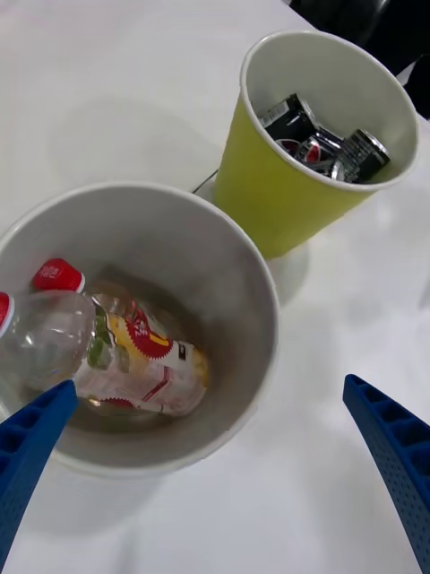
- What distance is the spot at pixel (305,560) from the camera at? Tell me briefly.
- 16.6 inches, roughly.
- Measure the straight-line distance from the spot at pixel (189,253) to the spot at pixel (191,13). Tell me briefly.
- About 24.2 inches, straight-line.
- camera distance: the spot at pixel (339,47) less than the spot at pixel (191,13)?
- yes
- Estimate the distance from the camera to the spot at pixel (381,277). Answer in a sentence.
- That's 23.2 inches.
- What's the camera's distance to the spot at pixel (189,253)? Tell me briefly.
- Approximately 14.2 inches.
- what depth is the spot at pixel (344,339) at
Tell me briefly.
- Somewhere near 21.0 inches.
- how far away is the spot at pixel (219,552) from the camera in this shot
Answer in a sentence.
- It's about 15.8 inches away.
